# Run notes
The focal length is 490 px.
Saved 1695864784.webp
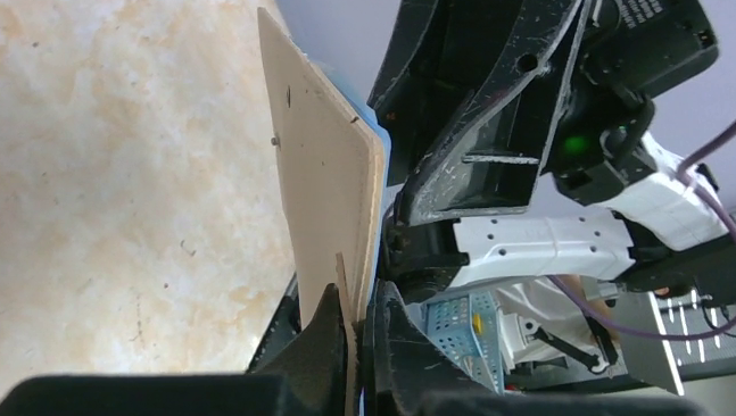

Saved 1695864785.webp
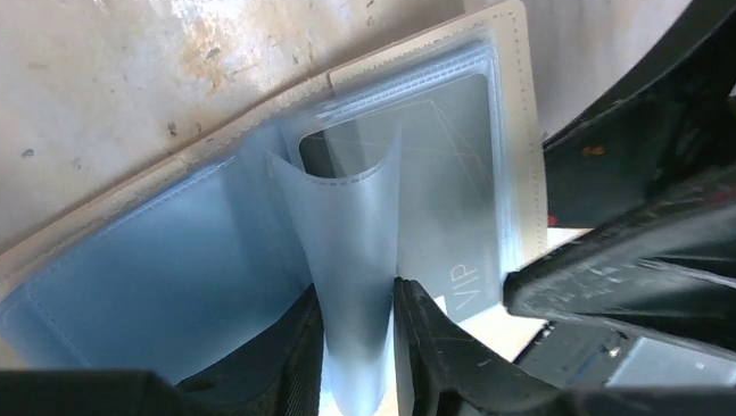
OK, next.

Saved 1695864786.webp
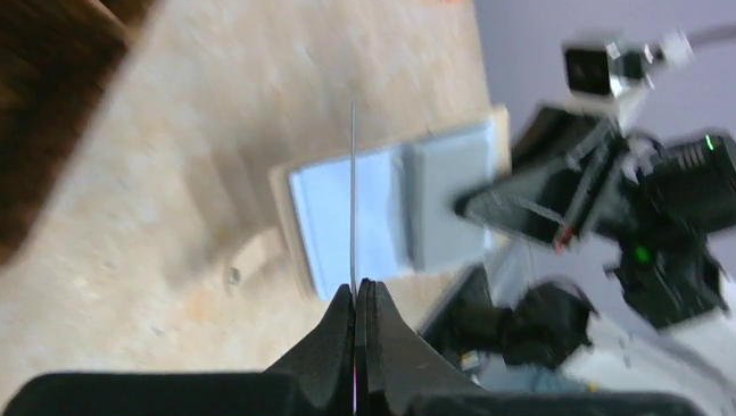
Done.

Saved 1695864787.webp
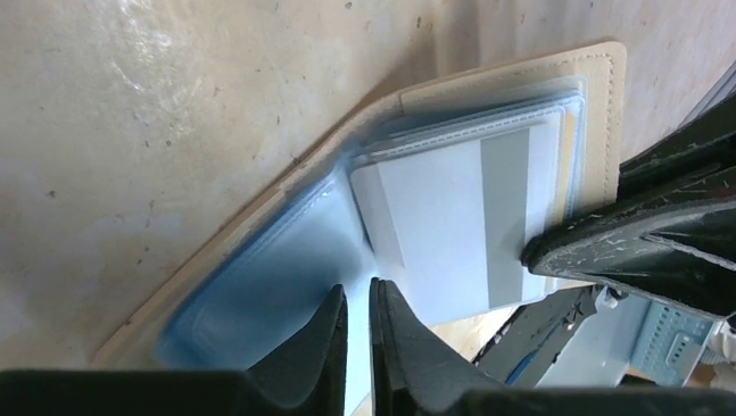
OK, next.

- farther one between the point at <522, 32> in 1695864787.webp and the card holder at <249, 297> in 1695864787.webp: point at <522, 32> in 1695864787.webp
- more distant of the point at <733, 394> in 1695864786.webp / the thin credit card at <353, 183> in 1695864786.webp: point at <733, 394> in 1695864786.webp
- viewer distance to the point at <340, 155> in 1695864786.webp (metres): 0.30
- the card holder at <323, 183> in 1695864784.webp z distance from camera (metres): 0.14
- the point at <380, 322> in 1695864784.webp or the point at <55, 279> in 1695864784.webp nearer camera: point at <380, 322> in 1695864784.webp
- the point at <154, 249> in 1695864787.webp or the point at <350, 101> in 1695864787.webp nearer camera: point at <154, 249> in 1695864787.webp
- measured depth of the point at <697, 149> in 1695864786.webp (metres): 0.36
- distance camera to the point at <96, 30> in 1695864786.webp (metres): 0.19
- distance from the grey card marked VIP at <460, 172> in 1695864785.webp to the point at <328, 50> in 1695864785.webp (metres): 0.05
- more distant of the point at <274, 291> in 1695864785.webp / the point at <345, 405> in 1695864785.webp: point at <345, 405> in 1695864785.webp
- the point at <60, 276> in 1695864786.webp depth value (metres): 0.24
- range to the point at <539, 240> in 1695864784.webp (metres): 0.50
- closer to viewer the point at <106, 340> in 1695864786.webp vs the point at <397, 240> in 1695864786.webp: point at <106, 340> in 1695864786.webp
